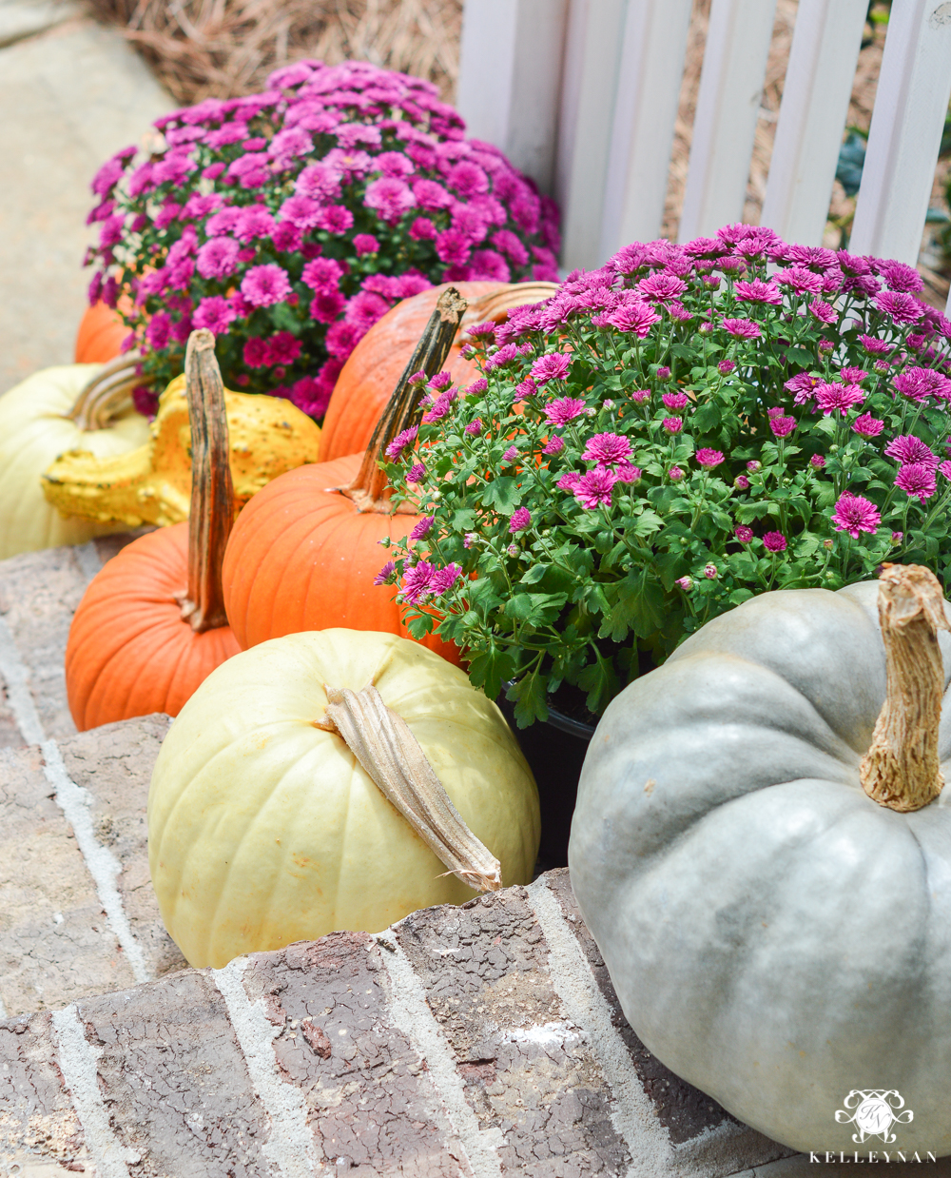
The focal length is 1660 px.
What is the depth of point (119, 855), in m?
0.913
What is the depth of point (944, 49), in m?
0.944
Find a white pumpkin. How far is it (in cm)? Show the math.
Position in the image: (318, 802)
Edge pixels: (148, 855), (509, 732)
Span in the image = sqrt((509 - 148)**2 + (855 - 732)**2) = 381 px
True span ~ 18.7 cm
Depth = focal length * true span / span in the image = 1660 * 18.7 / 381 = 81.5 cm
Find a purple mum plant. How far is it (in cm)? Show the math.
Position in the image: (305, 224)
Edge pixels: (97, 273), (520, 174)
Span in the image = sqrt((520 - 97)**2 + (273 - 174)**2) = 434 px
True span ~ 31.3 cm
Depth = focal length * true span / span in the image = 1660 * 31.3 / 434 = 119.7 cm
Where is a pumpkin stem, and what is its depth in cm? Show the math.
Position in the image: (207, 485)
Edge pixels: (203, 327), (207, 629)
Span in the image = sqrt((207 - 203)**2 + (629 - 327)**2) = 302 px
True span ~ 18.5 cm
Depth = focal length * true span / span in the image = 1660 * 18.5 / 302 = 101.7 cm
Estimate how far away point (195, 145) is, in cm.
124.1
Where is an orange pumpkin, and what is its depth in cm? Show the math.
Position in the image: (162, 585)
Edge pixels: (112, 720), (211, 335)
Span in the image = sqrt((211 - 112)**2 + (720 - 335)**2) = 398 px
True span ~ 25.2 cm
Depth = focal length * true span / span in the image = 1660 * 25.2 / 398 = 105.1 cm
